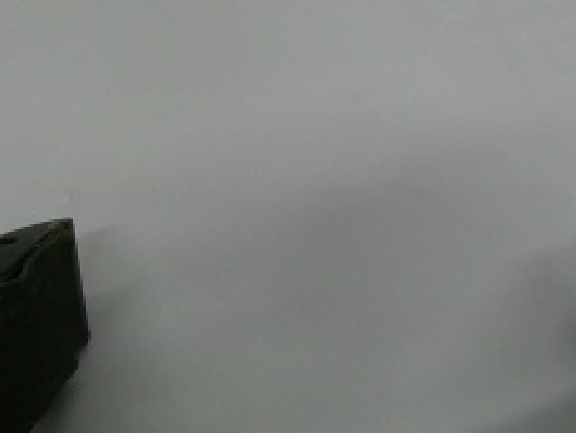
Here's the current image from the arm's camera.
The camera's distance to point <559, 263> comes out to 118 mm.
Comparing point <315, 6> with point <564, 185>, the object at greater depth is point <315, 6>.
From where the picture was taken, point <338, 419> is about 105 mm away.
distance from point <509, 315> to point <315, 6> is roughly 95 mm
From the lens, point <333, 260> is about 119 mm away.
